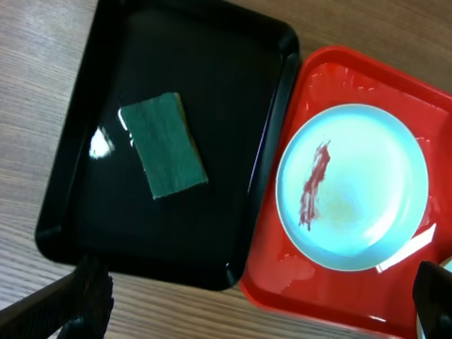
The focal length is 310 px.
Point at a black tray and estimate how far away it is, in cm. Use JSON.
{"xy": [203, 50], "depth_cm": 32.1}
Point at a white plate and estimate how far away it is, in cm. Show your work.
Location: (367, 187)
Endpoints: (294, 243), (408, 130)
Size in the image = √((408 - 294)² + (243 - 130)²) = 161 px
True size ≈ 18.3 cm
Distance = focal length × true size / size in the image = 310 × 18.3 / 161 = 35.2 cm
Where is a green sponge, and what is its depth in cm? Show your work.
Location: (153, 118)
Endpoints: (148, 100), (179, 190)
Size in the image = √((179 - 148)² + (190 - 100)²) = 95 px
True size ≈ 8.9 cm
Distance = focal length × true size / size in the image = 310 × 8.9 / 95 = 29.0 cm
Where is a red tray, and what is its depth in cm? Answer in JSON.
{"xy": [361, 300], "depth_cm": 36.6}
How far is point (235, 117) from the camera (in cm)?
32.9
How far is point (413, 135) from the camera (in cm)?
37.4
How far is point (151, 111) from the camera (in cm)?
28.4
